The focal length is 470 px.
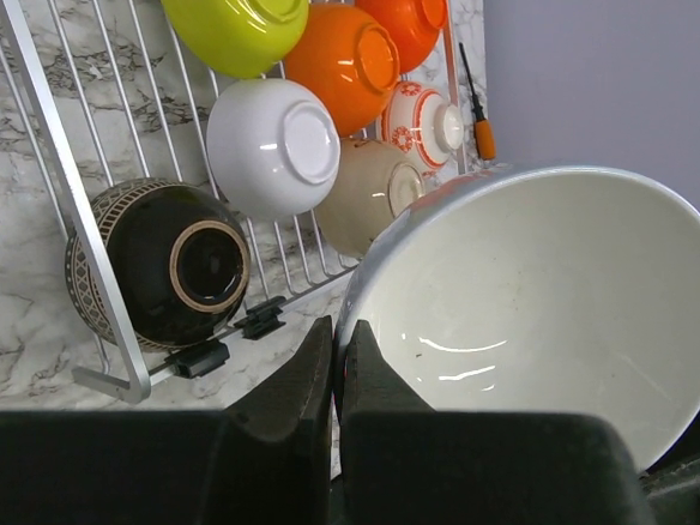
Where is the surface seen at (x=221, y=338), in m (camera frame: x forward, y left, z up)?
(0.325, 0.088, -0.052)

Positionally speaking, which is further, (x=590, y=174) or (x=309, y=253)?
(x=309, y=253)

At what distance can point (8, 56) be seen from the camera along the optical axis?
289mm

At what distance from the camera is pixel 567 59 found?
733 mm

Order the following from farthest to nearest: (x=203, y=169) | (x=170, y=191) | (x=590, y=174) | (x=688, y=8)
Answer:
(x=688, y=8)
(x=203, y=169)
(x=170, y=191)
(x=590, y=174)

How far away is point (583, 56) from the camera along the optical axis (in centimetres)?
71.9

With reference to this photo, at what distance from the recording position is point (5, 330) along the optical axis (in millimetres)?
289

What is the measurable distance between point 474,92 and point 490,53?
0.116 metres

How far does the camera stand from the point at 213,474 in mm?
35

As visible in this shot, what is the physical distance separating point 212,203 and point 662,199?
239 mm

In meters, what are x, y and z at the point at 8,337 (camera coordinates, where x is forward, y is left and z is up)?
(0.290, 0.208, -0.046)

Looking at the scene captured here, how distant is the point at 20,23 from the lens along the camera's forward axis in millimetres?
212

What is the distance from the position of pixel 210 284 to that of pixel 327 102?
0.201m

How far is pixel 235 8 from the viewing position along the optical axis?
0.999 ft

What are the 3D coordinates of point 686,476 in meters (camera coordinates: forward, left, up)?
(0.146, -0.109, -0.069)

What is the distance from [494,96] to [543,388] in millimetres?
738

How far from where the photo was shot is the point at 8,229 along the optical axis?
0.950 ft

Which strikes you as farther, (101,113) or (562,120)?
(562,120)

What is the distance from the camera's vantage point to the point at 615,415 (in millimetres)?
164

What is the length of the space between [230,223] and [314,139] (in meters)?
0.102

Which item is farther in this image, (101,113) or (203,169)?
(203,169)

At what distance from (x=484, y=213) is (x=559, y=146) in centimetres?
69.0

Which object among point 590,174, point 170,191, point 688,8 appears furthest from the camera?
point 688,8
